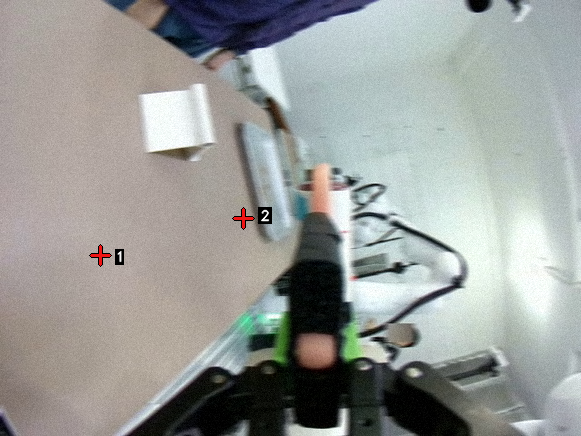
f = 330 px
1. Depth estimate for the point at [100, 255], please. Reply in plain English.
I'd say 34.8 cm.
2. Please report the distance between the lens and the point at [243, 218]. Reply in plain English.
81.4 cm, roughly.
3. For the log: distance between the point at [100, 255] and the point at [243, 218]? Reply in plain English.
Somewhere around 48.1 cm.
